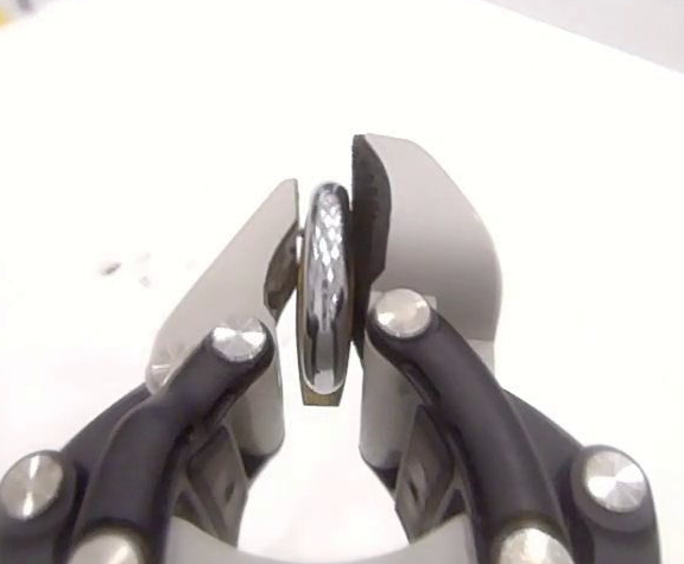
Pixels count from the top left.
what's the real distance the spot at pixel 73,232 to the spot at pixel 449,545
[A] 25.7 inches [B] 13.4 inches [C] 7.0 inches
[B]
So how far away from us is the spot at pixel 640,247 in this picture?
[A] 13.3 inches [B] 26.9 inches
[A]
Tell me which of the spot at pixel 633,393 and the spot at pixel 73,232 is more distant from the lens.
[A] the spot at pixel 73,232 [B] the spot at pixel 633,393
[A]
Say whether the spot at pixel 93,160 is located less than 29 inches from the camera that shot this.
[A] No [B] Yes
[B]
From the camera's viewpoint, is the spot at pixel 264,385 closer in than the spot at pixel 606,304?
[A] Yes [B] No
[A]
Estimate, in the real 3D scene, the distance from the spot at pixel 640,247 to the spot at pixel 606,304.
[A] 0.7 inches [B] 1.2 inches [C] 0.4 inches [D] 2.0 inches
[D]
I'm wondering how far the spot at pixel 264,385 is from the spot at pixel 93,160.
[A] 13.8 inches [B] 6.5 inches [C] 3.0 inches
[A]
